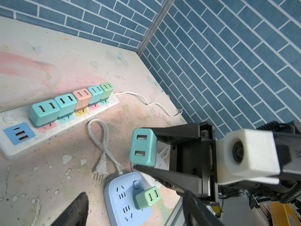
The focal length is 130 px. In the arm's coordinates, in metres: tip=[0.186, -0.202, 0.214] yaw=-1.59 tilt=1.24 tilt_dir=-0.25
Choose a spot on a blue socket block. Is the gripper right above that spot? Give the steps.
Blue socket block: at (119, 201)
Going straight down, the gripper lands at: (68, 223)
Gap right in the picture ≈ 0.082 m
Gap up in the picture ≈ 0.035 m
Picture right, in the arm's axes = (cos(yaw), sin(yaw)) = (cos(-1.59), sin(-1.59)) = (-0.019, -1.000)
Picture up, in the arm's axes = (-sin(yaw), cos(yaw)) = (1.000, -0.019)
Move = gap right × picture right + gap up × picture up = 0.082 × (-0.019, -1.000) + 0.035 × (1.000, -0.019) = (0.033, -0.083) m
New position = tip + move = (0.186, -0.202) + (0.033, -0.083) = (0.219, -0.285) m
Length of the move = √(0.033² + (-0.083)²) = 0.089 m
Lined up (within 0.02 m)? 0.089 ≥ 0.02, so no
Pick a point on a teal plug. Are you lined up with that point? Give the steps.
Teal plug: at (142, 144)
Going straight down, the gripper lands at: (68, 223)
Gap right in the picture ≈ 0.023 m
Gap up in the picture ≈ 0.057 m
Picture right, in the arm's axes = (cos(yaw), sin(yaw)) = (cos(-1.59), sin(-1.59)) = (-0.019, -1.000)
Picture up, in the arm's axes = (-sin(yaw), cos(yaw)) = (1.000, -0.019)
Move = gap right × picture right + gap up × picture up = 0.023 × (-0.019, -1.000) + 0.057 × (1.000, -0.019) = (0.057, -0.024) m
New position = tip + move = (0.186, -0.202) + (0.057, -0.024) = (0.243, -0.226) m
Length of the move = √(0.057² + (-0.024)²) = 0.062 m
Lined up (within 0.02 m)? 0.062 ≥ 0.02, so no
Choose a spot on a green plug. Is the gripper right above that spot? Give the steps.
Green plug: at (147, 199)
Going straight down, the gripper lands at: (68, 223)
Gap right in the picture ≈ 0.123 m
Gap up in the picture ≈ 0.035 m
Picture right, in the arm's axes = (cos(yaw), sin(yaw)) = (cos(-1.59), sin(-1.59)) = (-0.019, -1.000)
Picture up, in the arm's axes = (-sin(yaw), cos(yaw)) = (1.000, -0.019)
Move = gap right × picture right + gap up × picture up = 0.123 × (-0.019, -1.000) + 0.035 × (1.000, -0.019) = (0.033, -0.124) m
New position = tip + move = (0.186, -0.202) + (0.033, -0.124) = (0.219, -0.326) m
Length of the move = √(0.033² + (-0.124)²) = 0.128 m
Lined up (within 0.02 m)? 0.128 ≥ 0.02, so no
